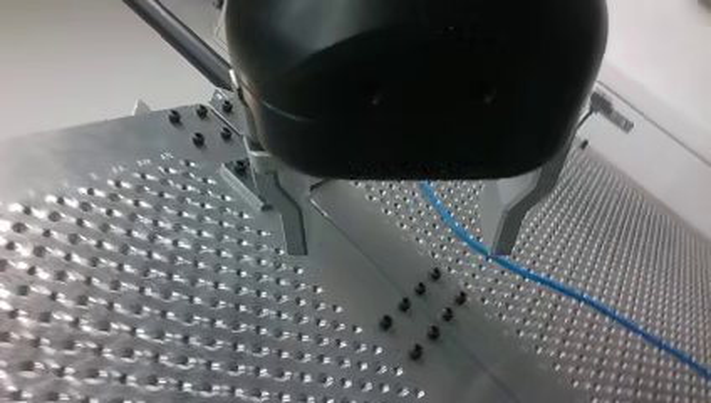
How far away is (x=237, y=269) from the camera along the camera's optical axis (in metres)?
0.343

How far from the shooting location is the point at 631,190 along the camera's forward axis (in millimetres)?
904

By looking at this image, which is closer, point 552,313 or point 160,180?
point 160,180

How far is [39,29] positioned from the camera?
1527 mm

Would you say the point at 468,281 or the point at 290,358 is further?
the point at 468,281

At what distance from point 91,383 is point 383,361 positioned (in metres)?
0.178

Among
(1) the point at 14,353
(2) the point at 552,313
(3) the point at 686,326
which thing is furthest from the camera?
(3) the point at 686,326

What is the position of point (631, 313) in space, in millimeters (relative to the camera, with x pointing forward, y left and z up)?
(578, -305, -108)

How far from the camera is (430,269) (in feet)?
1.474

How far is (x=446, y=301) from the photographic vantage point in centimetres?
42.9

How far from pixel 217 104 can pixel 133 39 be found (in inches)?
58.86

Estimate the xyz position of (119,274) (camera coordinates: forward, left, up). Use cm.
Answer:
(29.7, 14.0, -3.3)

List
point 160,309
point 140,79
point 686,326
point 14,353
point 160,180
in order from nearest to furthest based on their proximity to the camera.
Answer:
point 14,353
point 160,309
point 160,180
point 686,326
point 140,79

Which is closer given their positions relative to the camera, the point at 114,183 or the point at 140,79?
the point at 114,183

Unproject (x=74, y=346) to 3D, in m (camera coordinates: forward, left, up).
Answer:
(0.256, 0.144, -0.065)

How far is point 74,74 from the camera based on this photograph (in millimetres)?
1459

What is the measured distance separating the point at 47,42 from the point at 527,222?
152.2cm

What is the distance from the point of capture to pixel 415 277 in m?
0.430

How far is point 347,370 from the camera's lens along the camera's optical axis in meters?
0.329

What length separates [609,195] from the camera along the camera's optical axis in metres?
0.827

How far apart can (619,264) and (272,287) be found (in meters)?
0.501

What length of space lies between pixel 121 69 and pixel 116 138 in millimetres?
1389

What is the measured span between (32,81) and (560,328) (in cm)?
145.3
